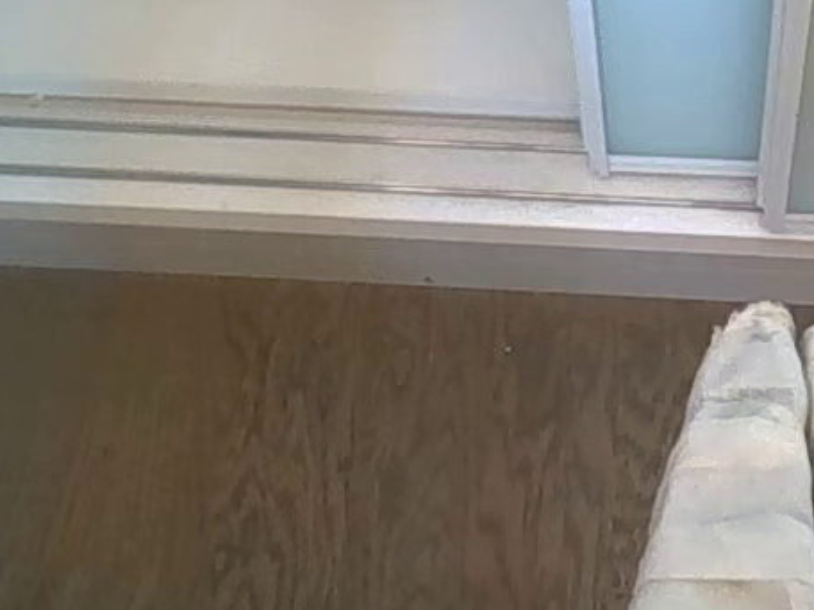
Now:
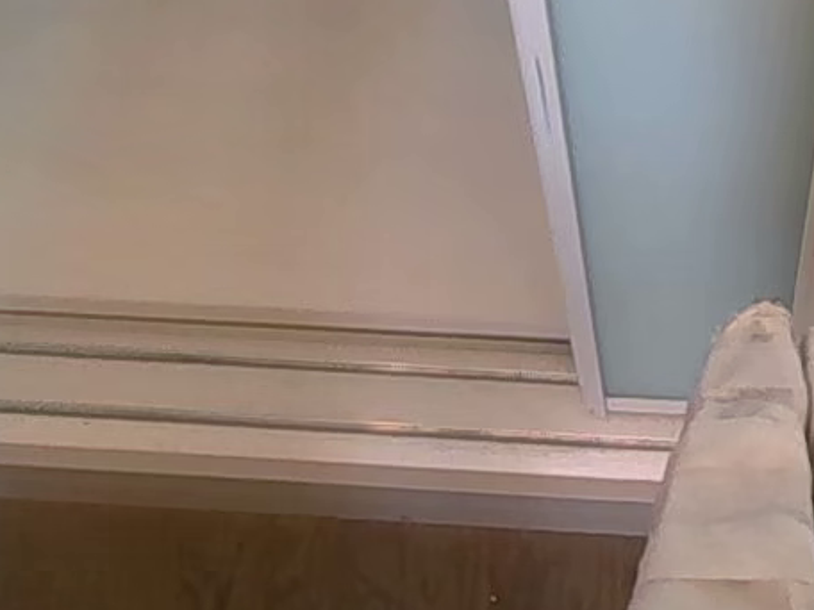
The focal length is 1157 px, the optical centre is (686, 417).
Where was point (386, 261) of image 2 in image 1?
[410, 51]
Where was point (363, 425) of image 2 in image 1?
[391, 185]
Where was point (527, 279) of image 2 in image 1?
[537, 66]
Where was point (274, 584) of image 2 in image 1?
[310, 336]
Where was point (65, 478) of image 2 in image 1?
[122, 243]
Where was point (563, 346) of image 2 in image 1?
[573, 125]
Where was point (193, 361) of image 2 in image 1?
[238, 133]
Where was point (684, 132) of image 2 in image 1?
out of view
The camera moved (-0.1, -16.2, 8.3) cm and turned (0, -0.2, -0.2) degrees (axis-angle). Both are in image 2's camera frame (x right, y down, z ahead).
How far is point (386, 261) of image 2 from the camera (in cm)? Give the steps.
Same point in image 1: (410, 51)
Lens distortion: small
Corrected for the turn = (410, 51) rotated by (0, 0.2, 0.2) degrees = (416, 50)
Disparity in y = 50 − 261 = -211 px
Pixels from centre = 50 − 417 = -367 px
Depth = (focal length × move down − pixels from centre × move ahead) / disparity = (1157 × (-16.2) − (-367) × 8.3) / (-211) = (-18743.4 − (-3046.1)) / (-211) = -15697.3 / (-211) = 74.4 cm
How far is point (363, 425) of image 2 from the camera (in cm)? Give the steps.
Same point in image 1: (391, 185)
Lens distortion: small
Corrected for the turn = (391, 185) rotated by (0, 0.2, 0.2) degrees = (396, 184)
Disparity in y = 184 − 425 = -241 px
Pixels from centre = 184 − 417 = -233 px
Depth = (focal length × move down − pixels from centre × move ahead) / disparity = (1157 × (-16.2) − (-233) × 8.3) / (-241) = (-18743.4 − (-1933.9)) / (-241) = -16809.5 / (-241) = 69.7 cm
